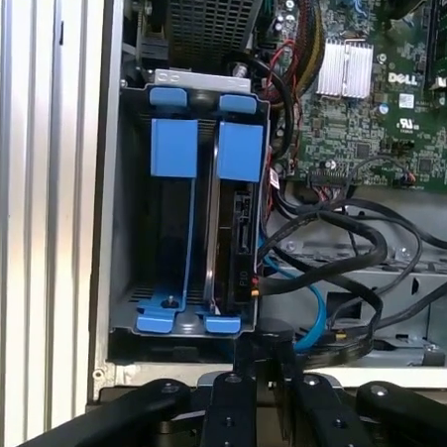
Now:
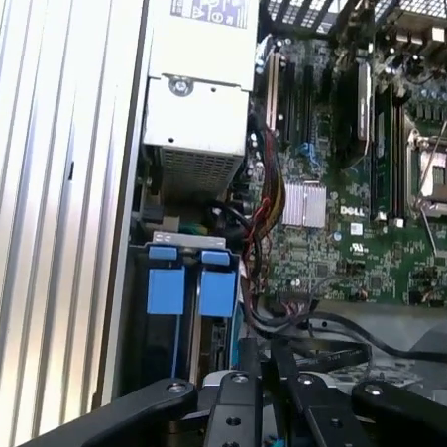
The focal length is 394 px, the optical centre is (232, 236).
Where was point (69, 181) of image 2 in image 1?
[60, 46]
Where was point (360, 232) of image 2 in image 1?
[410, 105]
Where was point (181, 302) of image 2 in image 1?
[195, 163]
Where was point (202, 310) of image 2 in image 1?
[221, 173]
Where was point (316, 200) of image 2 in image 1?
[360, 64]
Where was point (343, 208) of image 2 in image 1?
[392, 75]
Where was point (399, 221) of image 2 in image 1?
out of view
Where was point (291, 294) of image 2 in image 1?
[325, 178]
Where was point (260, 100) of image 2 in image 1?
out of view
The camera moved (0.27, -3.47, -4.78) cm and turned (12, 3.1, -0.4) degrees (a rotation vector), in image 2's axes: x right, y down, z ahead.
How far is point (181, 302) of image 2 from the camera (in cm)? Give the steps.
Same point in image 1: (195, 163)
Lens distortion: small
With the camera's turn undone = (195, 163) rotated by (-12, -3.1, 0.4) degrees = (174, 246)
Disparity in y = 246 - 302 = -56 px
Pixels from centre = 246 - 236 = 10 px
Depth = (focal length * move down - pixels from centre * move ahead) / disparity = (394 * (-3.47) - 10 * (-4.78)) / (-56) = (-1367.18 - (-47.8)) / (-56) = -1319.38 / (-56) = 23.6 cm
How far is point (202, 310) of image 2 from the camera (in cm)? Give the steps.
Same point in image 1: (221, 173)
Lens distortion: small
With the camera's turn undone = (221, 173) rotated by (-12, -3.1, 0.4) degrees = (200, 256)
Disparity in y = 256 - 310 = -54 px
Pixels from centre = 256 - 236 = 20 px
Depth = (focal length * move down - pixels from centre * move ahead) / disparity = (394 * (-3.47) - 20 * (-4.78)) / (-54) = (-1367.18 - (-95.6)) / (-54) = -1271.58 / (-54) = 23.5 cm
